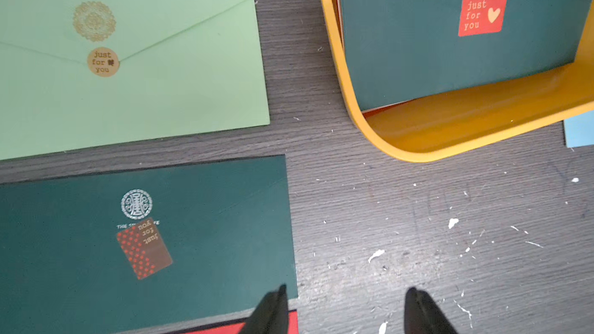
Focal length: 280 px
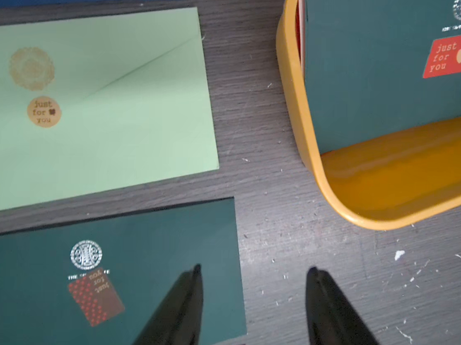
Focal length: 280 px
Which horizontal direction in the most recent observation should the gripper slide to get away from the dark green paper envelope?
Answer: Left.
